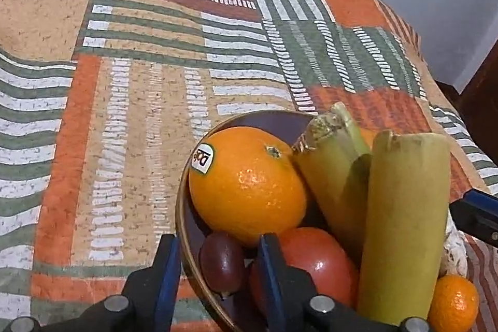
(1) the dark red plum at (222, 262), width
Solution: roughly 0.020 meters
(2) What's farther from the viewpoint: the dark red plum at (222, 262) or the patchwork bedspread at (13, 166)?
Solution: the patchwork bedspread
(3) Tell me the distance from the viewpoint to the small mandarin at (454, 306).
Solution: roughly 0.117 meters
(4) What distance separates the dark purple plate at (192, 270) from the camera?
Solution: roughly 0.136 meters
